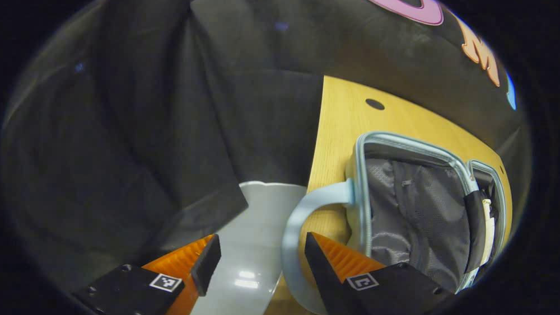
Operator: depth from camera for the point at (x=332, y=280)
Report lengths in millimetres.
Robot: The camera is 68 mm from the point at (x=332, y=280).
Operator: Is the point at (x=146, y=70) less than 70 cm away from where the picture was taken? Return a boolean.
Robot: True
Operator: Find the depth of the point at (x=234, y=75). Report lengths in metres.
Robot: 0.499 m from the camera.
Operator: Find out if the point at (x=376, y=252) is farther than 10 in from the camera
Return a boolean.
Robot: False
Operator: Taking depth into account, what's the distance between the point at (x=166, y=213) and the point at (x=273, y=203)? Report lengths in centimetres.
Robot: Roughly 60.4 cm in a straight line.
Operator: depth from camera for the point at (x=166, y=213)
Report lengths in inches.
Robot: 23.4 in.
